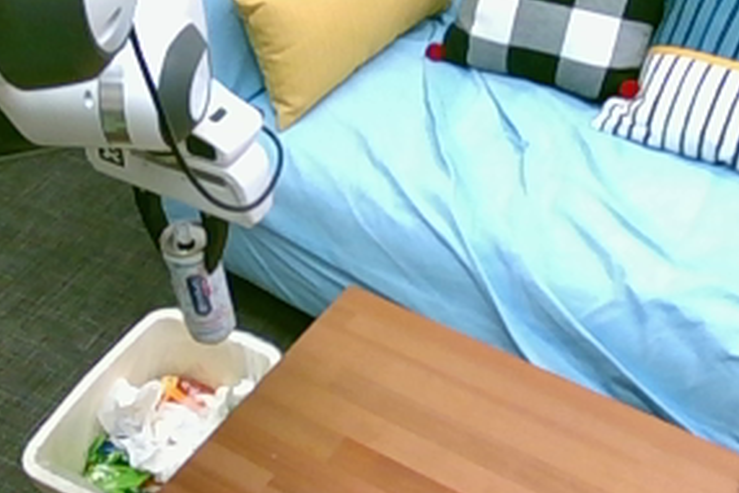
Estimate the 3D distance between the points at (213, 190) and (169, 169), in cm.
5.0
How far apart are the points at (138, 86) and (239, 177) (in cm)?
16.6
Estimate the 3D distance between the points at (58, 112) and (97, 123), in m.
0.030
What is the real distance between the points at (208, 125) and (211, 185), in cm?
6.8
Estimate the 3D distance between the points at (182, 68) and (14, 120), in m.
0.138
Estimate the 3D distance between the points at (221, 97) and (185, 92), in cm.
14.5
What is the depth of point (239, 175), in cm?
93.0
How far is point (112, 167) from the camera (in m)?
1.022
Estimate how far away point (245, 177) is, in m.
0.935
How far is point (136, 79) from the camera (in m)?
0.784
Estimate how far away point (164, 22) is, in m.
0.803
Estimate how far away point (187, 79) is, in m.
0.796
